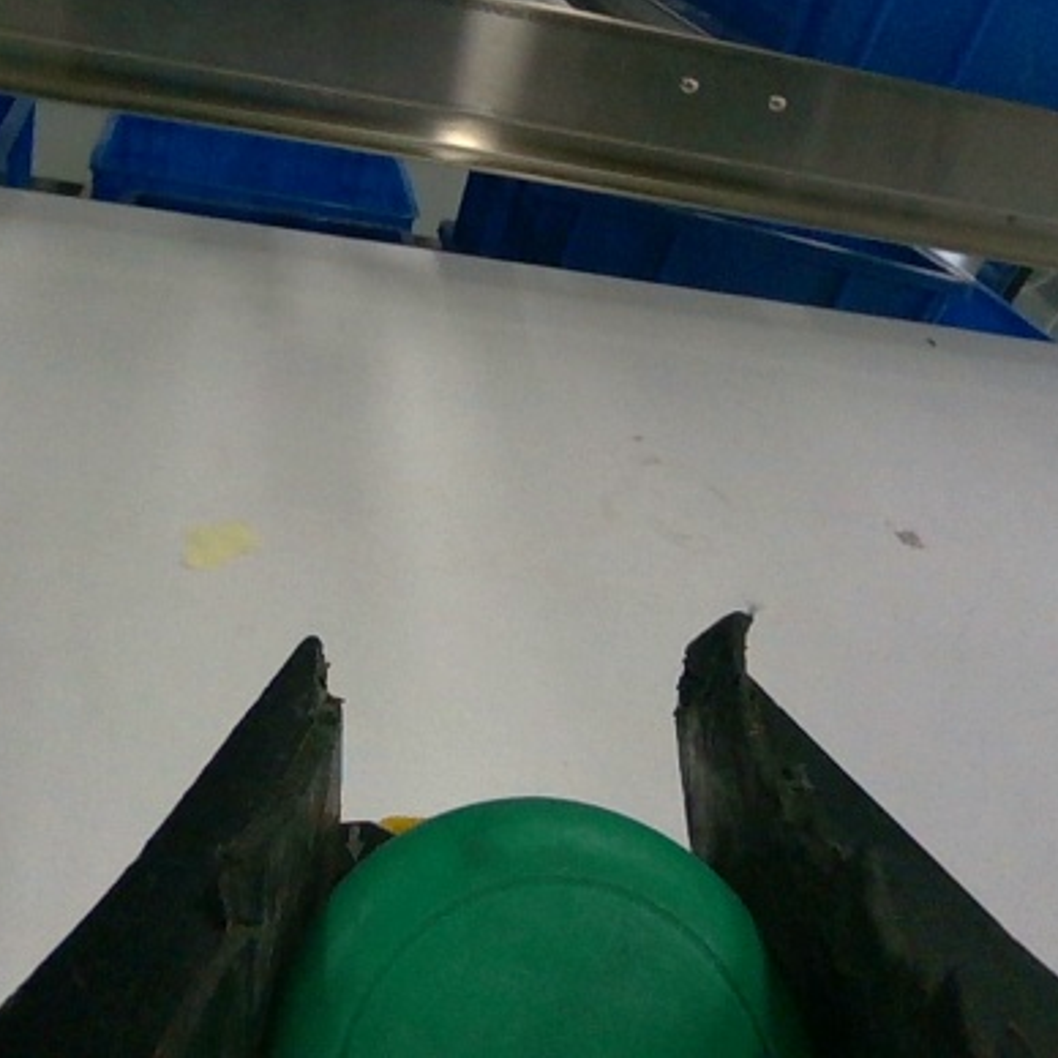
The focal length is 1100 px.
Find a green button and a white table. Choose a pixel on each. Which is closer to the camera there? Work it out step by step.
Green button: at (533, 939), depth ≈ 7.1 cm
White table: at (66, 429), depth ≈ 50.3 cm
Depths: 7.1 < 50.3
Answer: green button
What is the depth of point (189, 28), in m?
0.567
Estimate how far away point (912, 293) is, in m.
1.063
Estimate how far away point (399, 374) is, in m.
0.595
